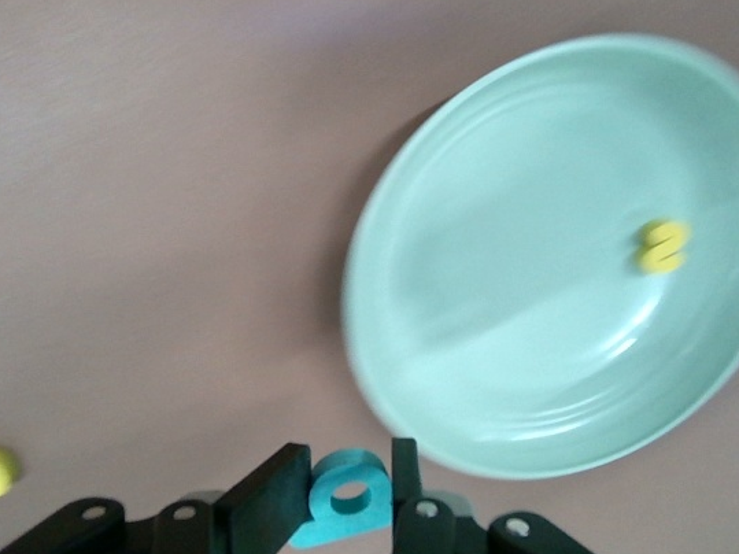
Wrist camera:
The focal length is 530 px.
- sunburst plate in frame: no
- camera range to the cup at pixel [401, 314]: cup not visible
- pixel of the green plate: [565, 253]
